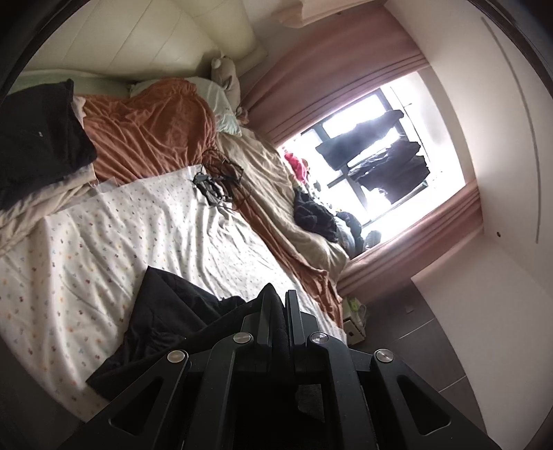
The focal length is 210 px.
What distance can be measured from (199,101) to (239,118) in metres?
0.58

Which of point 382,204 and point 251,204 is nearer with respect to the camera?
point 251,204

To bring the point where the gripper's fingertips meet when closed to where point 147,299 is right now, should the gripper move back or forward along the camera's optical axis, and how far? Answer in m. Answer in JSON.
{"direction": "forward", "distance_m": 0.179}

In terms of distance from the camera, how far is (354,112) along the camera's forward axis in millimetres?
2141

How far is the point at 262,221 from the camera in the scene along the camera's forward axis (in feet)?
3.34

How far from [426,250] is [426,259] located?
0.433ft

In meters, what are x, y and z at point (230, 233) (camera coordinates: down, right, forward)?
(-0.022, -0.171, 0.764)

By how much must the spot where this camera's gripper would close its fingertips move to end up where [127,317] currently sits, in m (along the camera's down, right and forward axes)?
(0.094, -0.248, 0.139)

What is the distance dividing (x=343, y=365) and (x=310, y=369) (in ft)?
0.04

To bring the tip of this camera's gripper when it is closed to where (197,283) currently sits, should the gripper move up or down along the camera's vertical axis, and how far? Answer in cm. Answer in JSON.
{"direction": "down", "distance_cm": 7.2}

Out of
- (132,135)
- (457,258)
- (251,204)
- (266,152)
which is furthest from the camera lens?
(457,258)

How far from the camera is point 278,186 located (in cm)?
144.5

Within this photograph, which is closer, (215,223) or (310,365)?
(310,365)

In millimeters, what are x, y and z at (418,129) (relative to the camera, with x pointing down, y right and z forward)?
(-1262, 1622, 1801)

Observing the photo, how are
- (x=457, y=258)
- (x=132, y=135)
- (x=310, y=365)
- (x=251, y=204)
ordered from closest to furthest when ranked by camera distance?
(x=310, y=365) < (x=132, y=135) < (x=251, y=204) < (x=457, y=258)

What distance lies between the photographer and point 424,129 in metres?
1.77

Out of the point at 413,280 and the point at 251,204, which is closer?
the point at 251,204

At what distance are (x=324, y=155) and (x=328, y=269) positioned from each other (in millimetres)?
1132

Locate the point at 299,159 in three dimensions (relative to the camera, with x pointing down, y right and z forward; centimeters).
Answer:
(-76.9, 20.8, 191.7)

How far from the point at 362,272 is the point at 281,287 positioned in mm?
1240

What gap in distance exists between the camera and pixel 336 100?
131.0 cm

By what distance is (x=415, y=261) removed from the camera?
1.81 meters

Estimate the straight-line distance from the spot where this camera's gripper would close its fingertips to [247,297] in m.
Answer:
0.54

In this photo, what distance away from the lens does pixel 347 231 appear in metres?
2.06

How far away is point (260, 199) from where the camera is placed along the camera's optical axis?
106.2cm

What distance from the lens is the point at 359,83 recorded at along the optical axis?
121.8 centimetres

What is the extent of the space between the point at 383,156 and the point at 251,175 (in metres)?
1.65
